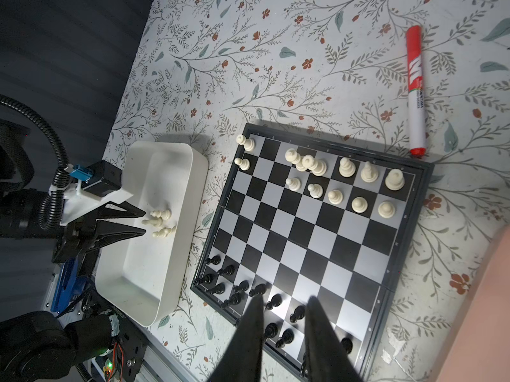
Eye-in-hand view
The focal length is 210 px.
the black chessmen at (296, 316) left-right relation to gripper: Right
tool tip to the white tray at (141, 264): 42.2 centimeters
L/R offset from the gripper to the cream-white pawn at (358, 204): Right by 8.0 centimeters
left or right from the jaws to the board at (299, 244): Right
fingers to the cream-white pawn at (358, 204) forward along the approach axis: 13.4 centimeters
the black chessmen at (296, 316) offset above or below gripper aim (wrist camera): Down by 13.8 centimeters
